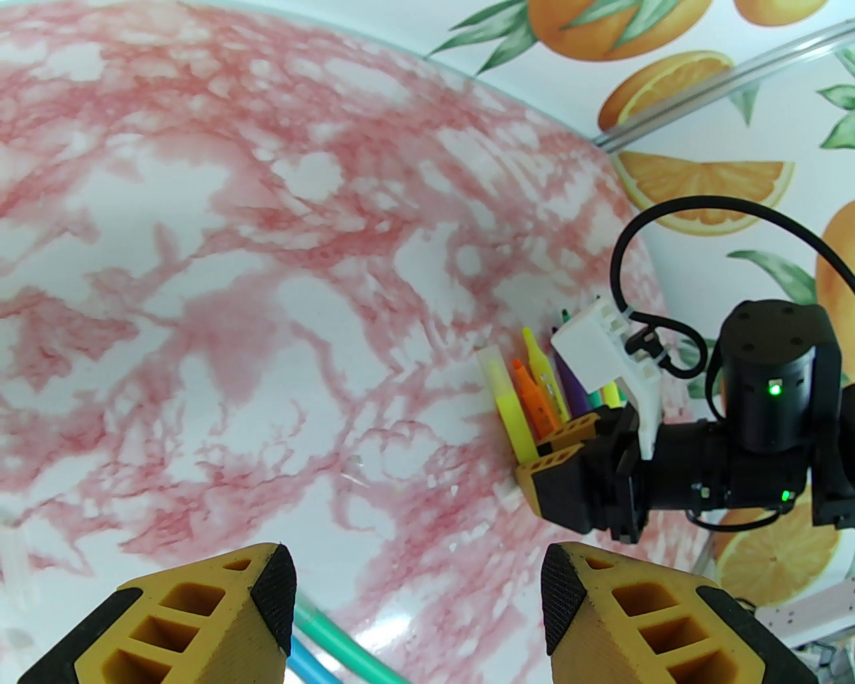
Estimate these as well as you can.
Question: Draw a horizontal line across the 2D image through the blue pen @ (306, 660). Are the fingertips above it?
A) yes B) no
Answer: A)

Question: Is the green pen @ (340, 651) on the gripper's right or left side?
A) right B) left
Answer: B)

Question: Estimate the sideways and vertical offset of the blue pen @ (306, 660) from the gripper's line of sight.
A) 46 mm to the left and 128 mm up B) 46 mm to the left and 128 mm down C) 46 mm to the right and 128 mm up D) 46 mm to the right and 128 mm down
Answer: B)

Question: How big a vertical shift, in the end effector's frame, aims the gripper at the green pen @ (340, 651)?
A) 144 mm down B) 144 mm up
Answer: A)

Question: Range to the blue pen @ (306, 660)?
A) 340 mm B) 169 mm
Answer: B)

